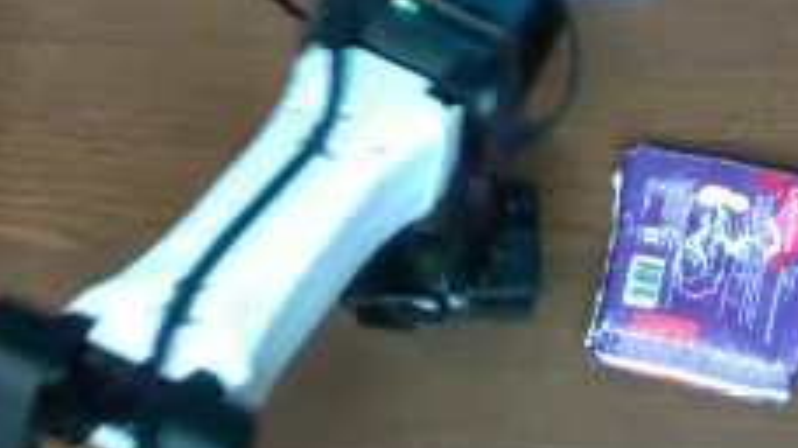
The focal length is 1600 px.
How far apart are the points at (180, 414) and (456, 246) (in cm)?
28.6
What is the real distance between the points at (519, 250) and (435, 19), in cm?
18.3
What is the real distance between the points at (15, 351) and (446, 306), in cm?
32.7
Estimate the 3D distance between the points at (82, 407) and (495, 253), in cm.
30.9
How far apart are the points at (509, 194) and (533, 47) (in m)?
0.097
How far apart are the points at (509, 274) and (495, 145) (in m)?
0.127
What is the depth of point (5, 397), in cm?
48.1
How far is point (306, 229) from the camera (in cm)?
54.4
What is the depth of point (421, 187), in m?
0.613
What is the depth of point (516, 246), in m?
0.788
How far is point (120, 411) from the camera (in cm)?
50.7
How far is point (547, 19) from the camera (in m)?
0.729
